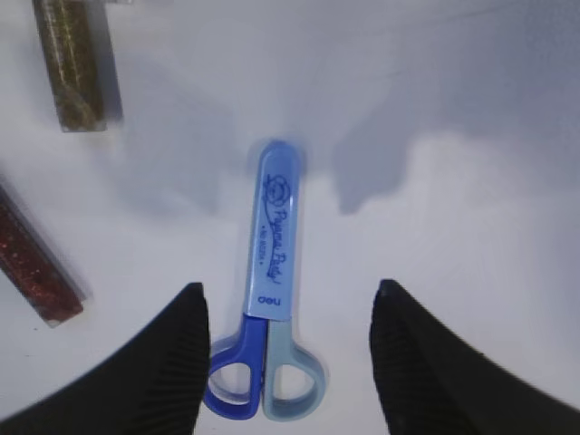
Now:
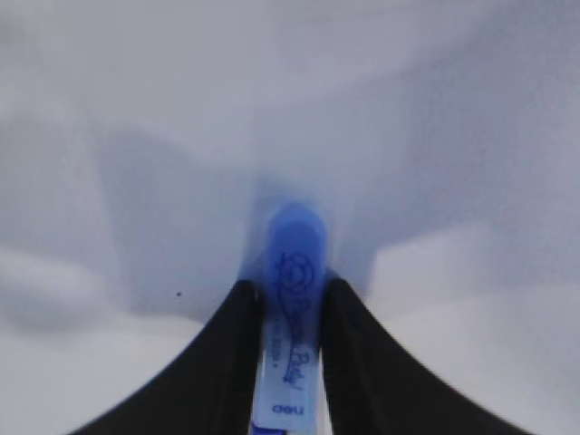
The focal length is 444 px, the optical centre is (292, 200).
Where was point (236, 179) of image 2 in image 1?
[255, 136]
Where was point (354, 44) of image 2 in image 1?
[333, 45]
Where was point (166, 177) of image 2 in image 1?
[209, 132]
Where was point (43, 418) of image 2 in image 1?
[116, 308]
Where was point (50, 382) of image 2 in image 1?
[124, 279]
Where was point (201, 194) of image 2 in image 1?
[232, 145]
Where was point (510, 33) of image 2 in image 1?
[439, 39]
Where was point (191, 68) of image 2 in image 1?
[228, 59]
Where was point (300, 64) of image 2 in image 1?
[298, 58]
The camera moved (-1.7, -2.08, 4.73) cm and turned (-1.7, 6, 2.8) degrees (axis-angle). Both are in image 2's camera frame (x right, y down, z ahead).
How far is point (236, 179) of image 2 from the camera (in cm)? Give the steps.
Same point in image 1: (255, 136)
Lens distortion: small
Corrected for the turn = (255, 136) rotated by (1.7, -6, -2.8) degrees = (204, 125)
Parallax in y = 125 - 179 = -54 px
Pixels from centre = 125 - 200 = -75 px
Depth = (focal length × move down - pixels from centre × move ahead) / parallax = (444 × (-2.08) - (-75) × 4.73) / (-54) = (-923.52 - (-354.75)) / (-54) = -568.77 / (-54) = 10.5 cm
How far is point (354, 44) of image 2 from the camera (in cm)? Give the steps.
Same point in image 1: (333, 45)
Lens distortion: small
Corrected for the turn = (333, 45) rotated by (1.7, -6, -2.8) degrees = (279, 30)
Parallax in x = 279 - 354 = -75 px
Pixels from centre = 279 - 292 = -13 px
Depth = (focal length × move right - pixels from centre × move ahead) / parallax = (444 × (-1.7) - (-13) × 4.73) / (-75) = (-754.8 - (-61.49)) / (-75) = -693.31 / (-75) = 9.2 cm
